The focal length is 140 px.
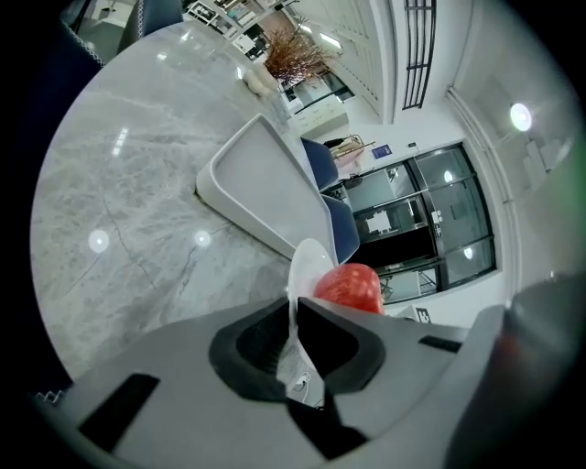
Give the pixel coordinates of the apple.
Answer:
[350,287]

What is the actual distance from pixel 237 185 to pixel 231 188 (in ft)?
0.044

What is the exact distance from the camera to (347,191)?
3.618 m

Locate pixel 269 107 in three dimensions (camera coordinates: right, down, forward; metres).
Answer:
(-0.084, -0.471, 0.410)

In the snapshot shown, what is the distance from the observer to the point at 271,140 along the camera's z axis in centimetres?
29.4

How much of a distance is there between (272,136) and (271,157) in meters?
0.080

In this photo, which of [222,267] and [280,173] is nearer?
[222,267]

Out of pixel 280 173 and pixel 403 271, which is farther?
pixel 403 271

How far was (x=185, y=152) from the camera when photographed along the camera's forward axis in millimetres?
128

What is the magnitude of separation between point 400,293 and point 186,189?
452.8 centimetres

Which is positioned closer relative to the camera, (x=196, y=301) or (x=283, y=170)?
(x=196, y=301)

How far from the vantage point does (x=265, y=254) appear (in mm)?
209

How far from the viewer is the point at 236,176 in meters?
0.183

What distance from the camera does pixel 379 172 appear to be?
3.156 m

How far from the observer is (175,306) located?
0.300 feet

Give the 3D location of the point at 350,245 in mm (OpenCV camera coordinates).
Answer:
(327, 70, 745)

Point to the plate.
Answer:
[303,275]

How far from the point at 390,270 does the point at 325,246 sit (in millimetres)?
3180

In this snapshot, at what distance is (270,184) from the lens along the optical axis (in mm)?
252
